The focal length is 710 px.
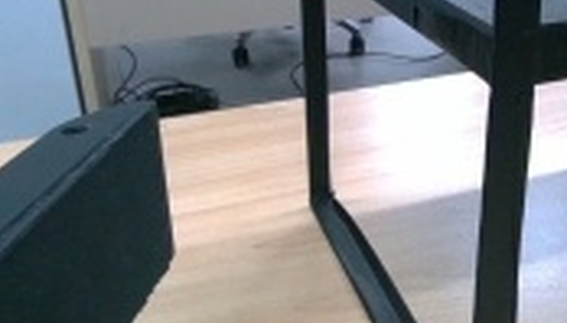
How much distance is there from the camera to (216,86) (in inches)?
80.54

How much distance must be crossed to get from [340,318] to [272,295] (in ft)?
0.14

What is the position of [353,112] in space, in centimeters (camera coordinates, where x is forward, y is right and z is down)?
(60.5, 6.1, -4.2)

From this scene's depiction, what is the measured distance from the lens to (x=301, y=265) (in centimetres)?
41.2

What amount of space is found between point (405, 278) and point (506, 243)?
185 millimetres

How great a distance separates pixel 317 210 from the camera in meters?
0.45

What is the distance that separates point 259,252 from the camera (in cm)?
42.9

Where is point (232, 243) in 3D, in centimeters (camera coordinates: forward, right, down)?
(44.1, -2.7, 4.7)

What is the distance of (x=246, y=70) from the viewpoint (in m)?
2.14

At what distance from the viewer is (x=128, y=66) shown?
7.148ft

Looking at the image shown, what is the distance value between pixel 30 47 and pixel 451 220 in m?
1.16

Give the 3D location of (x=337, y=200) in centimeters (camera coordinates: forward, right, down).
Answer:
(44.6, 3.5, 2.4)

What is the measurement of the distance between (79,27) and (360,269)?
43.07 inches

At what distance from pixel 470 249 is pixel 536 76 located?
0.24 metres

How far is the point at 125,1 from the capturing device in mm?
1351

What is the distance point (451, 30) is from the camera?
21.5 centimetres

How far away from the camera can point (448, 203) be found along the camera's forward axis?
0.46 m
